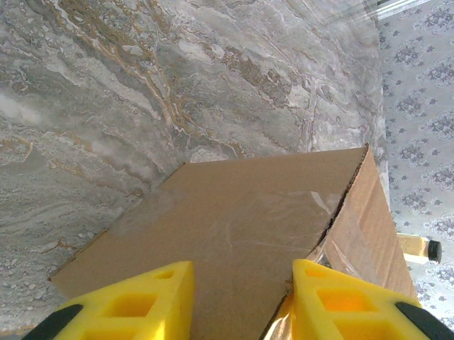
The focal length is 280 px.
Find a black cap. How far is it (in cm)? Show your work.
Location: (435, 251)
Opposite edges: (434, 241), (434, 262)
Size in the image = 262 − 241 = 21 px
Real size ≈ 3.8 cm
Distance from the camera = focal length × real size / size in the image = 280 × 3.8 / 21 = 50.7 cm
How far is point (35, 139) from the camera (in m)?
0.18
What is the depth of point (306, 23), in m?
0.40
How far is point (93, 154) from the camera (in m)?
0.20
